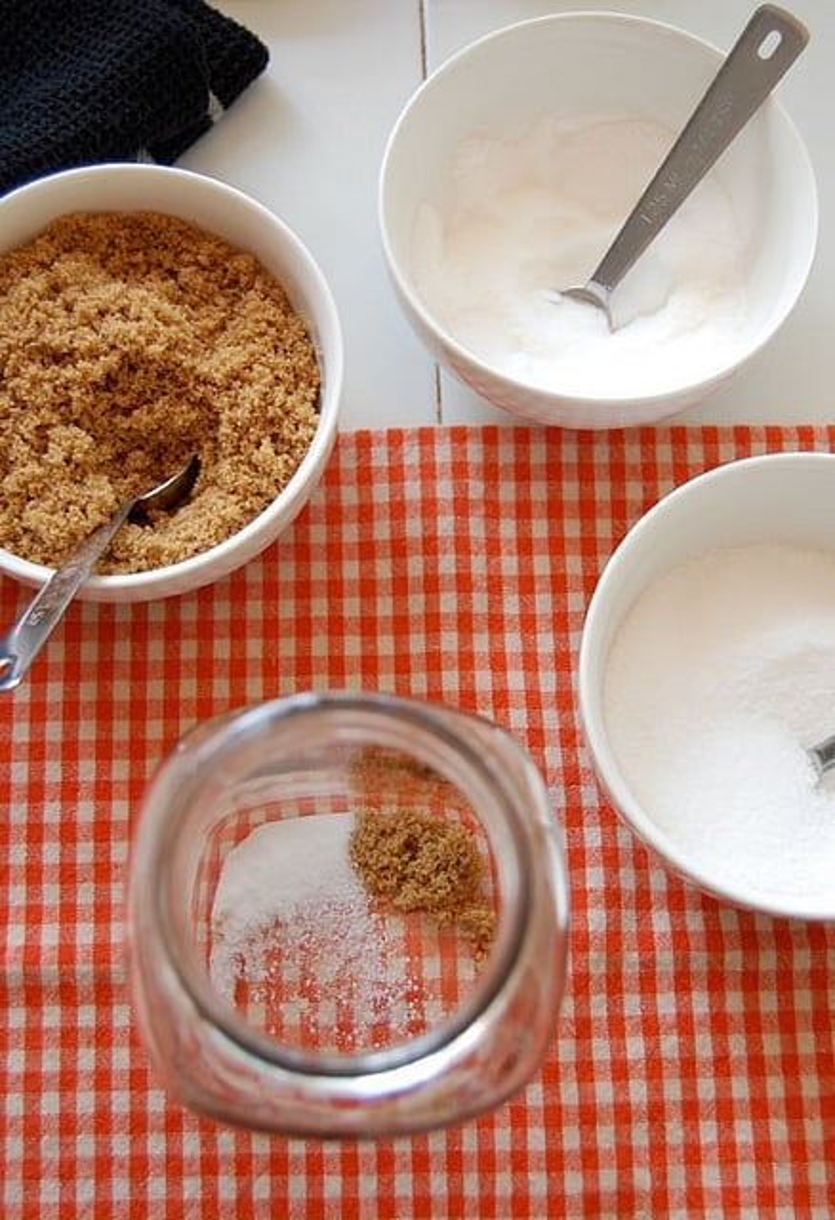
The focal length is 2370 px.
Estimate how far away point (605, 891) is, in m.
0.599
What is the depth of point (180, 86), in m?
0.617
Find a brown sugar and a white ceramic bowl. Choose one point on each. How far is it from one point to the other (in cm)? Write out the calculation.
Brown sugar: at (424, 868), depth ≈ 58.0 cm
White ceramic bowl: at (586, 98), depth ≈ 62.5 cm
Difference in the image plane ≈ 20.3 cm
Depth difference = 62.5 − 58.0 = 4.5 cm
Distance = √(difference in the image plane² + depth difference²) = √(20.3² + 4.5²) = 20.8 cm
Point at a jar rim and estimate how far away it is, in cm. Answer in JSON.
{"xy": [498, 954], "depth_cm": 51.0}
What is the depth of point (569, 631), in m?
0.612
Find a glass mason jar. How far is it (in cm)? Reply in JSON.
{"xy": [346, 917], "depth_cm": 57.6}
